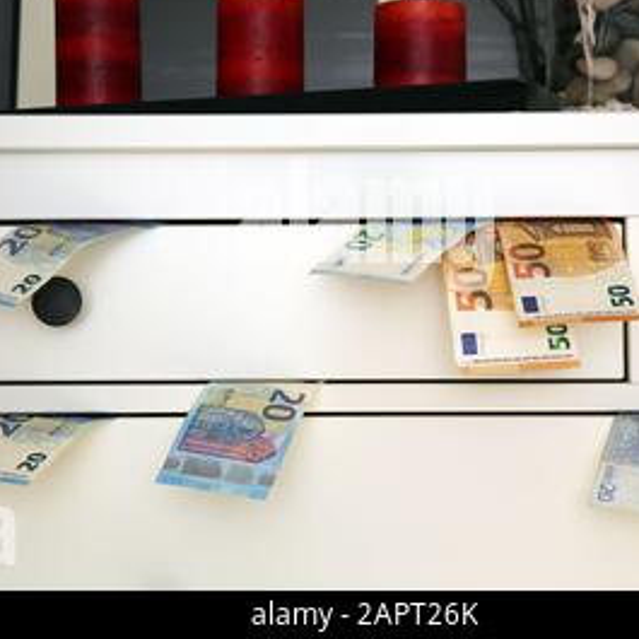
measured depth of the blue banknote near (237, 437) = 1.102 m
the drawer near (225, 317) distance from lens = 1.142 m
estimated 3D distance, the blue banknote near (237, 437) to the drawer near (225, 317) = 0.087 m
the red candle near (97, 39) depth = 1.282 m
point (242, 394) camera range = 1.126 m
point (295, 157) depth (from camera) = 1.139 m
point (56, 288) observed depth = 1.128 m
